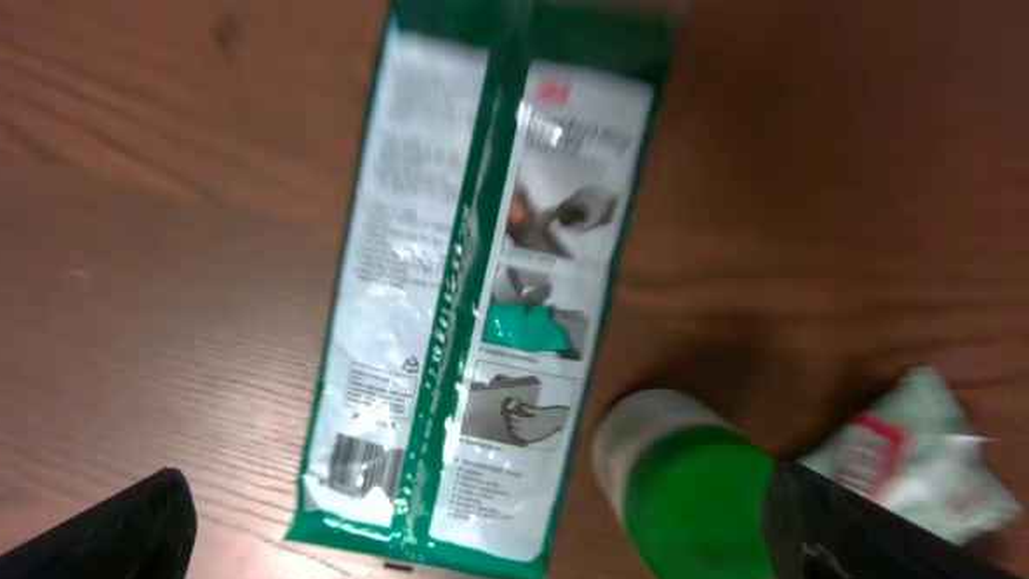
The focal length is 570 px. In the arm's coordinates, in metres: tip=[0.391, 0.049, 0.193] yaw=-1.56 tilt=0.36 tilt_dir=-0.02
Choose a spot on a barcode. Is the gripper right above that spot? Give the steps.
Barcode: pixel (365, 466)
Going straight down, the gripper lands at: (465, 356)
Gap right in the picture ≈ -0.051 m
Gap up in the picture ≈ -0.057 m
Picture right, in the arm's axes = (cos(yaw), sin(yaw)) = (cos(-1.56), sin(-1.56)) = (0.011, -1.000)
Picture up, in the arm's axes = (-sin(yaw), cos(yaw)) = (1.000, 0.011)
Move = gap right × picture right + gap up × picture up = -0.051 × (0.011, -1.000) + (-0.057) × (1.000, 0.011) = (-0.058, 0.050) m
Goal = tip + move = (0.391, 0.049) + (-0.058, 0.050) = (0.333, 0.099) m
Length of the move = √((-0.058)² + 0.050²) = 0.077 m
Lined up (within 0.02 m)? 0.077 ≥ 0.02, so no
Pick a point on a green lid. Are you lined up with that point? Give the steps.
Green lid: pixel (699, 480)
Going straight down, the gripper lands at: (465, 356)
Gap right in the picture ≈ 0.090 m
Gap up in the picture ≈ -0.038 m
Picture right, in the arm's axes = (cos(yaw), sin(yaw)) = (cos(-1.56), sin(-1.56)) = (0.011, -1.000)
Picture up, in the arm's axes = (-sin(yaw), cos(yaw)) = (1.000, 0.011)
Move = gap right × picture right + gap up × picture up = 0.090 × (0.011, -1.000) + (-0.038) × (1.000, 0.011) = (-0.037, -0.090) m
Goal = tip + move = (0.391, 0.049) + (-0.037, -0.090) = (0.354, -0.041) m
Length of the move = √((-0.037)² + (-0.090)²) = 0.097 m
Lined up (within 0.02 m)? 0.097 ≥ 0.02, so no
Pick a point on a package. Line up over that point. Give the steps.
Package: pixel (517, 87)
Going straight down, the gripper lands at: (465, 356)
Gap right in the picture ≈ 0.023 m
Gap up in the picture ≈ 0.127 m
Picture right, in the arm's axes = (cos(yaw), sin(yaw)) = (cos(-1.56), sin(-1.56)) = (0.011, -1.000)
Picture up, in the arm's axes = (-sin(yaw), cos(yaw)) = (1.000, 0.011)
Move = gap right × picture right + gap up × picture up = 0.023 × (0.011, -1.000) + 0.127 × (1.000, 0.011) = (0.127, -0.022) m
Goal = tip + move = (0.391, 0.049) + (0.127, -0.022) = (0.518, 0.027) m
Length of the move = √(0.127² + (-0.022)²) = 0.129 m
Lined up before moving (within 0.02 m)? 0.129 ≥ 0.02, so no
